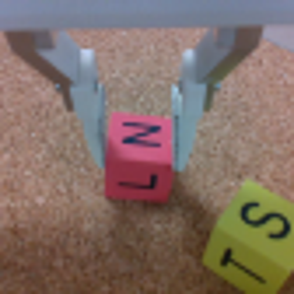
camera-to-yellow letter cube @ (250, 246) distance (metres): 0.153
